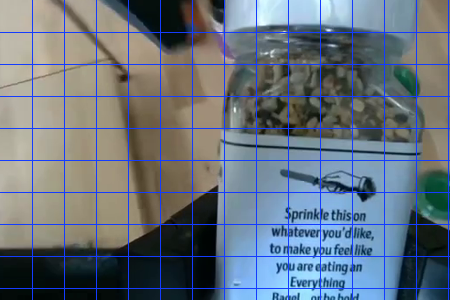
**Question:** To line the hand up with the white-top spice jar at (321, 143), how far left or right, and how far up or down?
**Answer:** It needs 0.1 in right and 1.4 in up.

